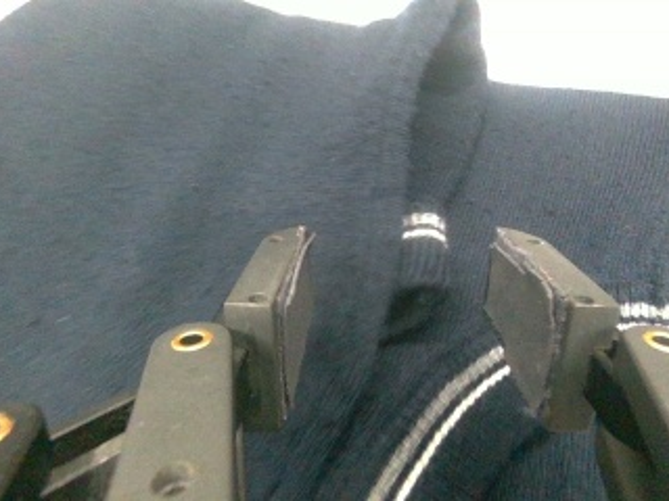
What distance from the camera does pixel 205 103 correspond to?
0.221 meters

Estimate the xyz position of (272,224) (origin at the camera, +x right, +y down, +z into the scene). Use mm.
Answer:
(-24, -10, 181)

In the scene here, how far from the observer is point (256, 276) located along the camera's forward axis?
0.297 feet

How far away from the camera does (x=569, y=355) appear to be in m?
0.077

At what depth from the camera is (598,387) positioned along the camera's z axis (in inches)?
2.89

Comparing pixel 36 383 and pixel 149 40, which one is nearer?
pixel 36 383

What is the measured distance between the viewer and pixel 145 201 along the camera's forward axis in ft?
0.655

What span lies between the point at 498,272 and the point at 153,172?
0.159m

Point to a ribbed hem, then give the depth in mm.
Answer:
(657, 309), 136 mm

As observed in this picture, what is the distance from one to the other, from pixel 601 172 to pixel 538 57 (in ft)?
0.244

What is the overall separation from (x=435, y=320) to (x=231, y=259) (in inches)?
3.24

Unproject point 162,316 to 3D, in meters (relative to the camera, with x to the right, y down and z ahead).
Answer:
(-0.065, 0.025, 0.176)

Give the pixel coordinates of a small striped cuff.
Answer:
(423, 245)

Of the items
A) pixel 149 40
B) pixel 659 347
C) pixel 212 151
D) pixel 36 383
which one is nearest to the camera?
pixel 659 347

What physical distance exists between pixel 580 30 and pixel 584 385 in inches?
8.54

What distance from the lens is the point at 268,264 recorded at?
96mm

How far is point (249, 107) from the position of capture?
21.4cm

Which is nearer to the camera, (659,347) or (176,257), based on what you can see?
(659,347)

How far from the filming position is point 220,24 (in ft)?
0.805
